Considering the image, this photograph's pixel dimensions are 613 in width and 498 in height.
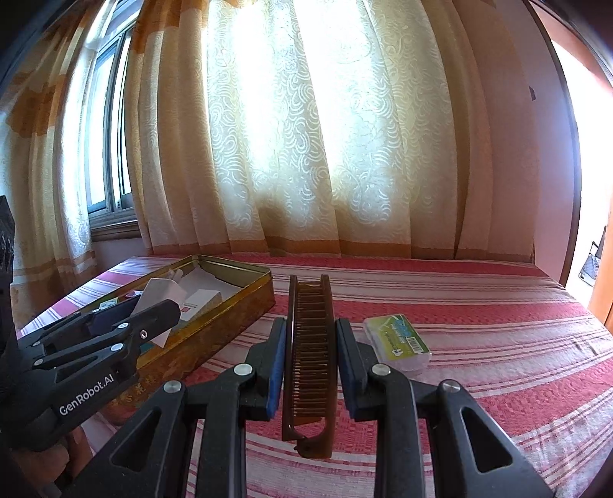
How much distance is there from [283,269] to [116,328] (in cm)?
37.6

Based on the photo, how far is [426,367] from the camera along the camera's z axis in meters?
0.202

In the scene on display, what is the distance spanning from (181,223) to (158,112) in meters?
0.308

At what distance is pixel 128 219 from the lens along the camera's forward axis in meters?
0.680

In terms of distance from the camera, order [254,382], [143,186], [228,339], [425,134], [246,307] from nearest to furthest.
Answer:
[254,382] → [228,339] → [246,307] → [425,134] → [143,186]

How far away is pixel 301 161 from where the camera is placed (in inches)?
16.54

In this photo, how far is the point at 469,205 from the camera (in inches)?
15.44

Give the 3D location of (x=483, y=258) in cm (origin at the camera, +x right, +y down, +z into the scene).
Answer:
(40.1, -1.2, 43.4)

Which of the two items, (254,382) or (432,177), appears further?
(432,177)

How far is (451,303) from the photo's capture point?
1.005 ft

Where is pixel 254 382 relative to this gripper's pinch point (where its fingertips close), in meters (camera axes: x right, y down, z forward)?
(-0.020, 0.004, -0.057)

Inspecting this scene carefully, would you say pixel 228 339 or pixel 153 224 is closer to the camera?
pixel 228 339

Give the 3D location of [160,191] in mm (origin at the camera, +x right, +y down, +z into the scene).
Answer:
(-384, -186, 500)

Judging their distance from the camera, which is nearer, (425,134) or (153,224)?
(425,134)

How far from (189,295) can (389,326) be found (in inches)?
12.09

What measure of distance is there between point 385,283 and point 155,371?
13.85 inches

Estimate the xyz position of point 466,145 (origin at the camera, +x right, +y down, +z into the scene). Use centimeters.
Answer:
(30.8, -23.2, 34.4)

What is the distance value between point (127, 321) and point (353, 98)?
0.471 meters

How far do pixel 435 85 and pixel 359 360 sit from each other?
19.64 inches

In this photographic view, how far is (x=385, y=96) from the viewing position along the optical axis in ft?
1.107

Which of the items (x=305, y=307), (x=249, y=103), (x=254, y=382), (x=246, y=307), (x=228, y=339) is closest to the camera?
(x=254, y=382)

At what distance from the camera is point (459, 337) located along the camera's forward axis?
23.4cm

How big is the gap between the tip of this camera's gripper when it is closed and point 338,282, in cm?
27.4

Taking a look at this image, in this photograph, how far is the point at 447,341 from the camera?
0.762ft

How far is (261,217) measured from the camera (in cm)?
51.2

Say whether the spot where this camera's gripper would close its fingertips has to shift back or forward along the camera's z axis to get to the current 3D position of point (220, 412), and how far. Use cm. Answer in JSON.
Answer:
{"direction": "back", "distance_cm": 7.6}

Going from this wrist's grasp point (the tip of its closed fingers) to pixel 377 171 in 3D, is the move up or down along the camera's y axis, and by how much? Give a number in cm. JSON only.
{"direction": "up", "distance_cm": 21.2}
